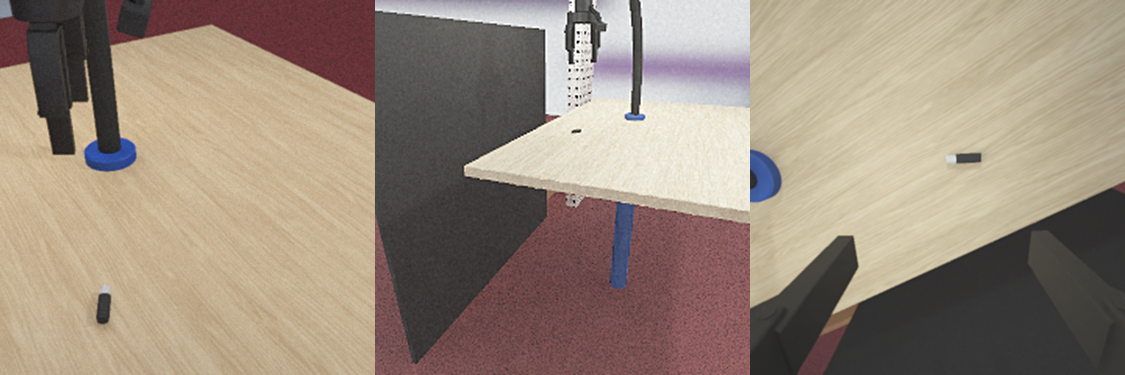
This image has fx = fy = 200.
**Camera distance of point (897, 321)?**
About 83.6 cm

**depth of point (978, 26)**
About 27.7 cm

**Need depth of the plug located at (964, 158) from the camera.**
About 32.0 cm

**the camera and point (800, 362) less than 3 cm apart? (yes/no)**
No

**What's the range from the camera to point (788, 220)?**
About 39.0 cm

